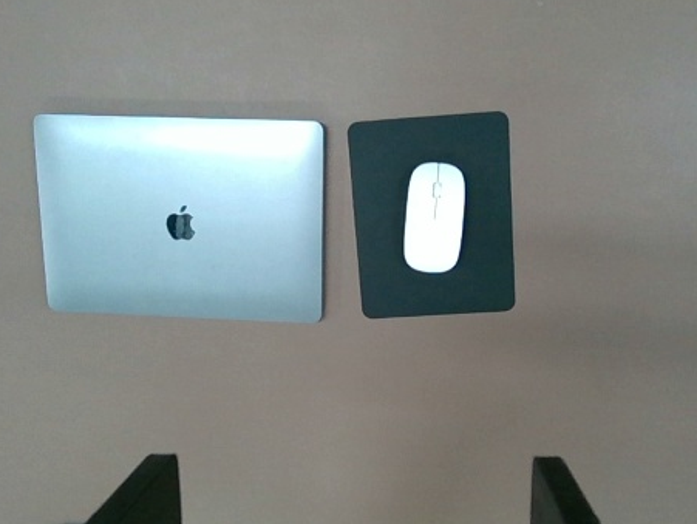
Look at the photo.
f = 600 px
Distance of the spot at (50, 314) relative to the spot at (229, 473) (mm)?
271 millimetres
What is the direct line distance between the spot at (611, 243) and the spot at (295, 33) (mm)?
390 millimetres
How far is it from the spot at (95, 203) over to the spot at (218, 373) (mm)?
226 millimetres
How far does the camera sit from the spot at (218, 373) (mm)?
684 millimetres
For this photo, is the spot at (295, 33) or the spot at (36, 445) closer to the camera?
The spot at (295, 33)
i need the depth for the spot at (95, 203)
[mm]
656 millimetres
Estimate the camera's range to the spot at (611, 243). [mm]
608 millimetres
